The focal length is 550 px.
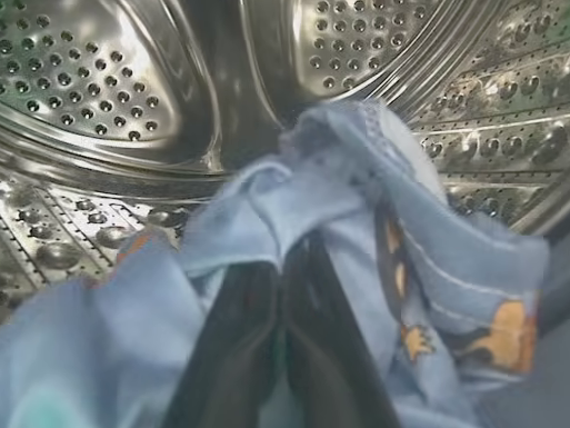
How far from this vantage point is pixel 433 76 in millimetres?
398

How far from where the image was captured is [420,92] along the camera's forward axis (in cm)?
40.3

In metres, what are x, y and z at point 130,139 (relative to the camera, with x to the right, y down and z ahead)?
(-0.121, -0.058, 0.428)

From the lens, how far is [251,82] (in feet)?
1.353

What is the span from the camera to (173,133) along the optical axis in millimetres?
437

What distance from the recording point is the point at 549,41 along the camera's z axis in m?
0.316

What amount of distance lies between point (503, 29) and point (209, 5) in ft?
0.677

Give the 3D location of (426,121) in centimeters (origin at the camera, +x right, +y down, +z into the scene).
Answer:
(10.3, -6.7, 39.2)

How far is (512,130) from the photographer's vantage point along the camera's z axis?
0.323m

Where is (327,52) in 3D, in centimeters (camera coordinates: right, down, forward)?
(3.3, -12.5, 41.3)

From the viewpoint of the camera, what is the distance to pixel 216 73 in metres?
0.409

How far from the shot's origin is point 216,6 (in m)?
0.378

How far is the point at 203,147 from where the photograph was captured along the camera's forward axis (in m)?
0.444
